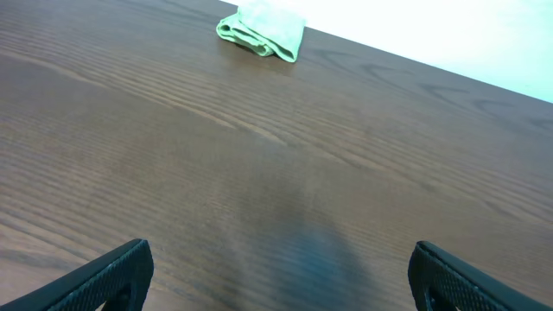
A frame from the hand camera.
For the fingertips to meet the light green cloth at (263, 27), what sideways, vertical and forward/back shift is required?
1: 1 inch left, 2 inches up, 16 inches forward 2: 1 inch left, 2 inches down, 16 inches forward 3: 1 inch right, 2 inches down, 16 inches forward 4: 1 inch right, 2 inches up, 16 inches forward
1
